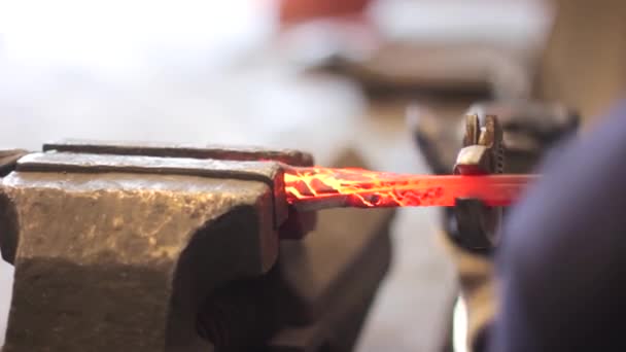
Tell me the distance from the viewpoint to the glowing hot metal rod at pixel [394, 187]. 651 mm.
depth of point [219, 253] 639 mm.
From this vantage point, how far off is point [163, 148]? 692 mm.
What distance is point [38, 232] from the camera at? 636 mm.
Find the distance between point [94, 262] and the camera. 624 mm.
